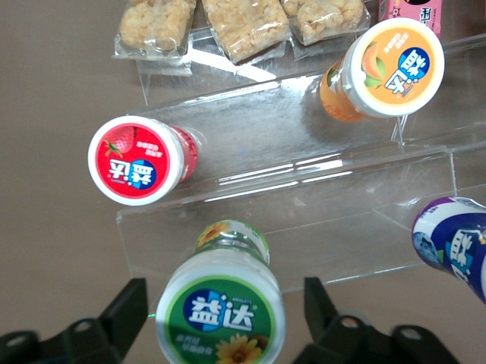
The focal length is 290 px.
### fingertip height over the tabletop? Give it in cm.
19.5 cm

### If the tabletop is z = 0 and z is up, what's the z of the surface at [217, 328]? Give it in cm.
23.3 cm

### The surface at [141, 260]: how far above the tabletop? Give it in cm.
14.9 cm

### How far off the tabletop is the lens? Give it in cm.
34.4 cm

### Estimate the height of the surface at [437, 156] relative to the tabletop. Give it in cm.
14.8 cm

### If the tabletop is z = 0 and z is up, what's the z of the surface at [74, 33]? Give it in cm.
0.0 cm

